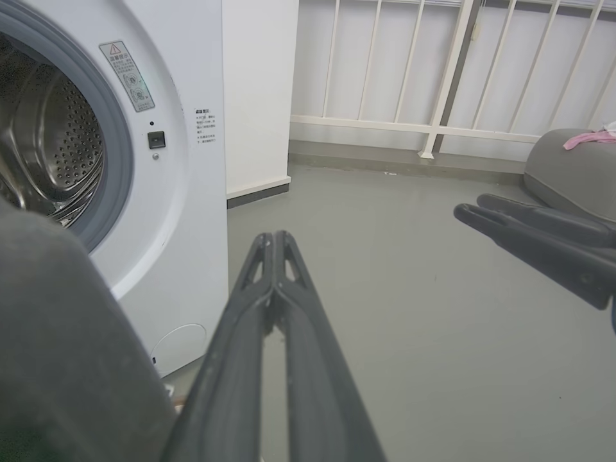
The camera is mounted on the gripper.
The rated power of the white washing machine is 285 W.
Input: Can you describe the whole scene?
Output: A white front-loading washing machine with a metal drum stands on the left of a plain grey floor. White railing bars run along the back, and a rounded grey object with a pink item on top sits at the right. Dark gripper parts reach into the view from the bottom and the right.
Input: I want to know how far the white railing bars at <450, 65> is from the camera. Answer in a sentence.
Output: Relative to the camera, the white railing bars at <450, 65> sits at a depth of 1.50 m.
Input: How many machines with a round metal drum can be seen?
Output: Just one
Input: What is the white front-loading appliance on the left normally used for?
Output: It is normally used for washing clothes and other laundry.
Input: Looking at this photo, what's the depth of the spot at <350, 122>? Answer in a sentence.
Output: The spot at <350, 122> appears at a camera distance of 1.82 m.
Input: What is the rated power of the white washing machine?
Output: The white washing machine has a rated power of 285 W.
